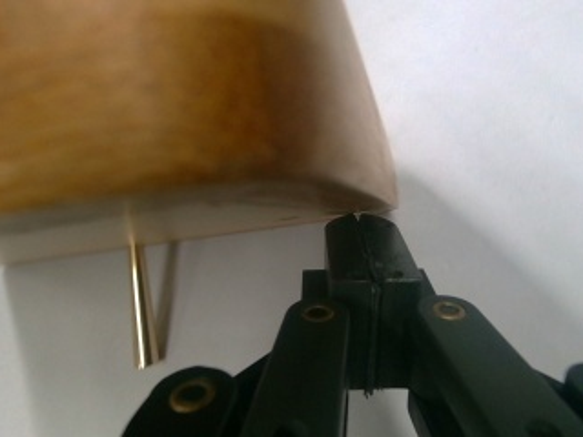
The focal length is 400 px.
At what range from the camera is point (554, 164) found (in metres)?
0.122

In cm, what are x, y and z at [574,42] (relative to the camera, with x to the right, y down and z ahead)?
(10.4, -6.5, 13.7)

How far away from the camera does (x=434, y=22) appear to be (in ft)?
0.527

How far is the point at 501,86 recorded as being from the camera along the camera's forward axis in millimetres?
139

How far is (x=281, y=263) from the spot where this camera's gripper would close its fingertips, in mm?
36

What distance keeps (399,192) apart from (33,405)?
0.147 metres

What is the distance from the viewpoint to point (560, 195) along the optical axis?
117 millimetres

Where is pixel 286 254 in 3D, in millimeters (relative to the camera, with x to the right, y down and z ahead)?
(-1, 12, 139)

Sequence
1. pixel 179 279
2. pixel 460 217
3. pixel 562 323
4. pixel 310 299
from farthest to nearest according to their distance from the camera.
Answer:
pixel 179 279
pixel 460 217
pixel 562 323
pixel 310 299

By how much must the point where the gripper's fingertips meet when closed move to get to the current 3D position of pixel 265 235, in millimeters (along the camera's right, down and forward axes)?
(-27, 0, 33)

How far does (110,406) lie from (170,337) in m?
0.029

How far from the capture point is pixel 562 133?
12.5 cm

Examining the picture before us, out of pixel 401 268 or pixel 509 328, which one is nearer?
pixel 401 268

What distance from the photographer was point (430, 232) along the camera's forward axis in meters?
0.126

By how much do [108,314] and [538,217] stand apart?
15.2cm

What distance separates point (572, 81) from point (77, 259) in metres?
0.199

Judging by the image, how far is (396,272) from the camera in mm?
75

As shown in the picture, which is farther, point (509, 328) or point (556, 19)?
point (556, 19)

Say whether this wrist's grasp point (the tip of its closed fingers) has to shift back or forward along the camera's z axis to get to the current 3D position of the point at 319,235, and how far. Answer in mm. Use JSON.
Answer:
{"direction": "forward", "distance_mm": 22}

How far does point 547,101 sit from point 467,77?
29mm

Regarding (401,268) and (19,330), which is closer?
(401,268)

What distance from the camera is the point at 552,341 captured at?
0.337 ft

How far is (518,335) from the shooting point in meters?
0.106

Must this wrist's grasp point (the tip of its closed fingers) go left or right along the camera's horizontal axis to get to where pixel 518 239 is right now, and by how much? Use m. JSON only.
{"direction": "right", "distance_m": 0.052}

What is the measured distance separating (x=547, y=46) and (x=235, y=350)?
156 mm

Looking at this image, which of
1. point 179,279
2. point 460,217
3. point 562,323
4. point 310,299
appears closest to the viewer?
point 310,299

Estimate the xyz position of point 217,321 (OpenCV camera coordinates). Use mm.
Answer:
(-25, 35, 137)
